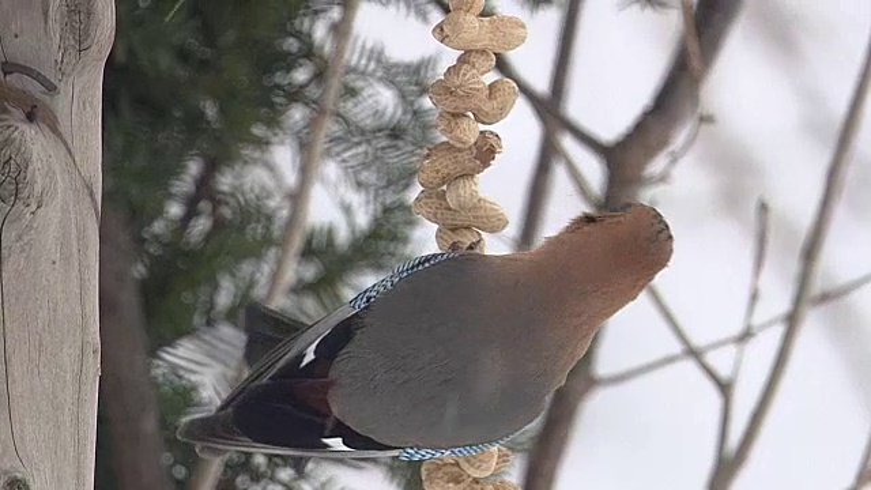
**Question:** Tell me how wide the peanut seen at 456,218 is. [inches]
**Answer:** 0.6 in

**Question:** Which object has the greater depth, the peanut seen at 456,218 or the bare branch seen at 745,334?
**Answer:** the bare branch

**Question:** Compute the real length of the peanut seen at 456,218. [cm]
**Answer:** 3.9 cm

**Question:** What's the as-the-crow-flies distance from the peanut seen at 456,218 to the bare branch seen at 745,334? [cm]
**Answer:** 27.0 cm

